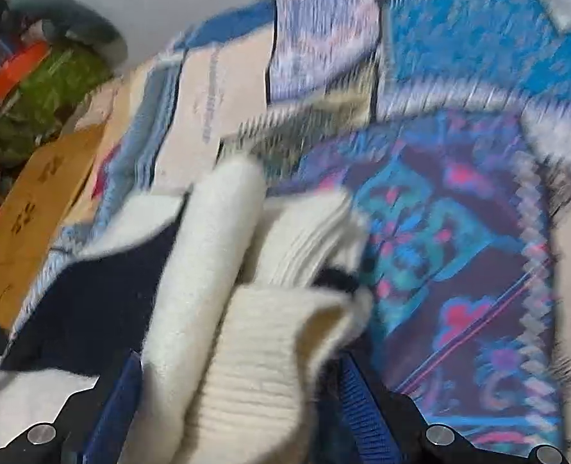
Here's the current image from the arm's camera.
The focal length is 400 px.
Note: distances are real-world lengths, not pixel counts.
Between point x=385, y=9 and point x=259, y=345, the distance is 512 mm.
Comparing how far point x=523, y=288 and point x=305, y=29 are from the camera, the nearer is point x=523, y=288.
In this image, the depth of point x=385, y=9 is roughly 473 mm.
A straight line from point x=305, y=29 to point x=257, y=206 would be 447 mm long.
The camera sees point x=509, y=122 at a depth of 254 mm.
